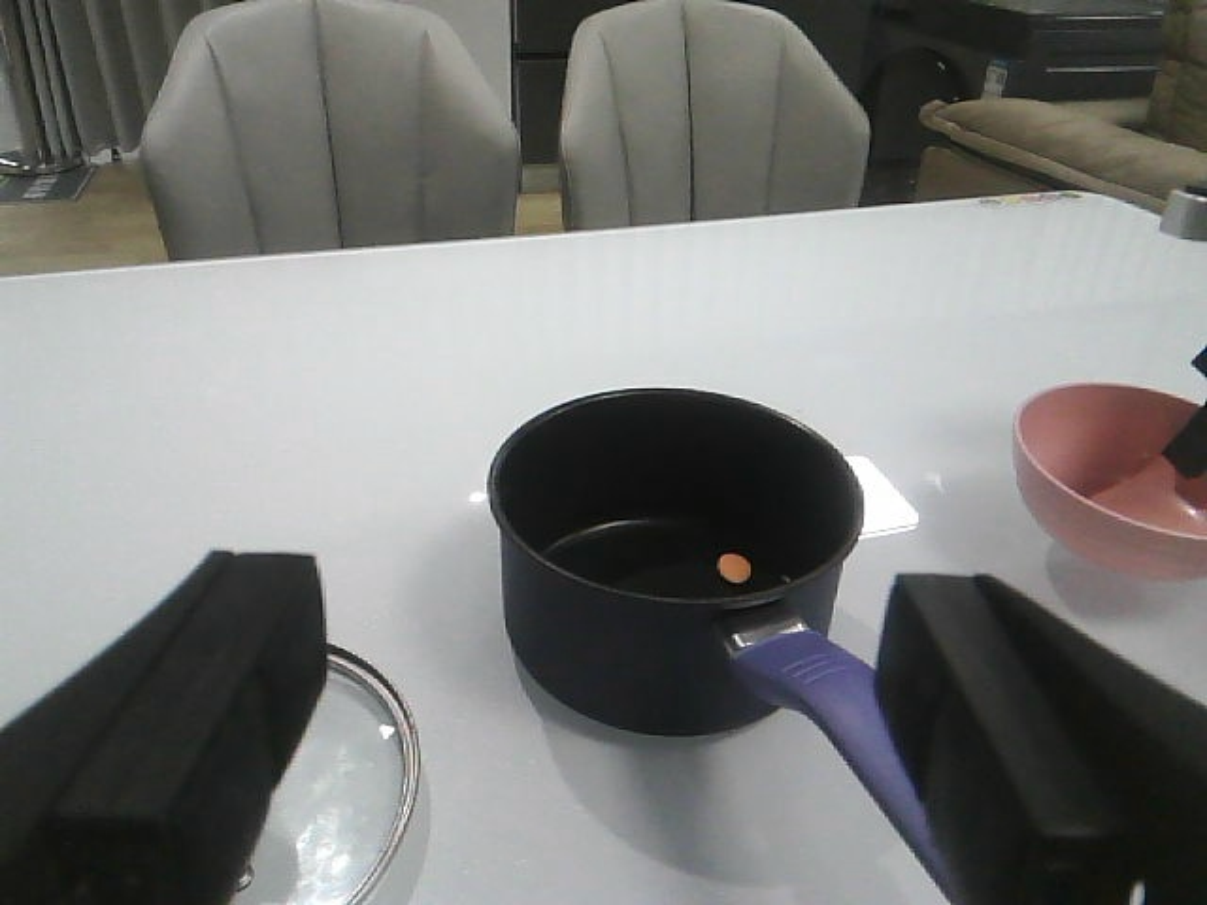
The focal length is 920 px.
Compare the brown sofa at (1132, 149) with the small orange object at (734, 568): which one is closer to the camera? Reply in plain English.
In the depth comparison of the brown sofa at (1132, 149) and the small orange object at (734, 568), the closer one is the small orange object.

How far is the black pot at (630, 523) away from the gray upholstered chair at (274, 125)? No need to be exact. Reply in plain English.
The distance from the black pot at (630, 523) to the gray upholstered chair at (274, 125) is 97 centimeters.

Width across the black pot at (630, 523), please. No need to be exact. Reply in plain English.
The true width of the black pot at (630, 523) is 14 centimeters.

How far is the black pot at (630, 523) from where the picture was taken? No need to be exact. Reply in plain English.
In this image, the depth of the black pot at (630, 523) is roughly 52 centimeters.

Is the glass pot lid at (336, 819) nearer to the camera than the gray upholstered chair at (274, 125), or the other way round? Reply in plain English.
From the camera's viewpoint, the closer of the gray upholstered chair at (274, 125) and the glass pot lid at (336, 819) is the glass pot lid.

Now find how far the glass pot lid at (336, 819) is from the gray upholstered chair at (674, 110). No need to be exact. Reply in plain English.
distance from the gray upholstered chair at (674, 110) to the glass pot lid at (336, 819) is roughly 121 centimeters

